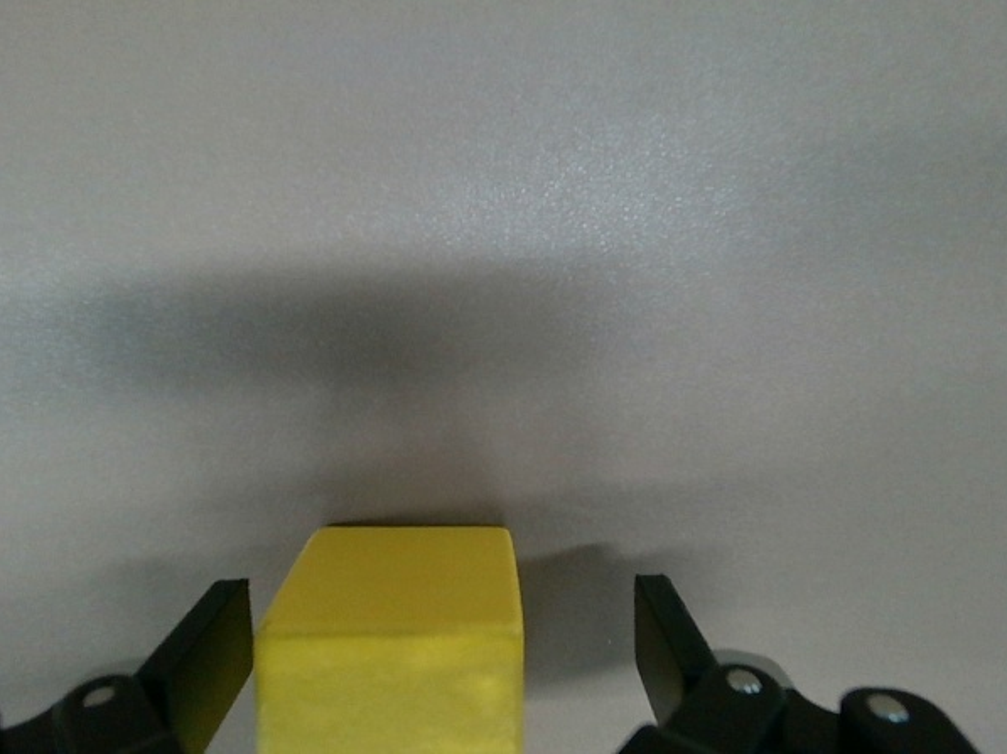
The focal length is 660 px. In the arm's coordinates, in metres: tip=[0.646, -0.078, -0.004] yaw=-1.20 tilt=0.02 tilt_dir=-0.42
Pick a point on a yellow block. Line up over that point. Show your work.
Yellow block: at (390, 643)
Where the gripper would land: (443, 589)
Gap right in the picture ~ -0.007 m
Gap up in the picture ~ 0.012 m (as if seen from straight overhead; perspective puts the point's pixel below the landing spot)
Picture right, in the arm's axes = (cos(yaw), sin(yaw)) = (cos(-1.20), sin(-1.20)) = (0.362, -0.932)
Picture up, in the arm's axes = (-sin(yaw), cos(yaw)) = (0.932, 0.362)
Move = gap right * picture right + gap up * picture up = -0.007 * (0.362, -0.932) + 0.012 * (0.932, 0.362) = (0.009, 0.011) m
Goal = tip + move = (0.646, -0.078) + (0.009, 0.011) = (0.655, -0.067) m
Distance to move = sqrt(0.009**2 + 0.011**2) = 0.014 m
Lined up to begin with (within 0.02 m)? 0.014 < 0.02, so yes
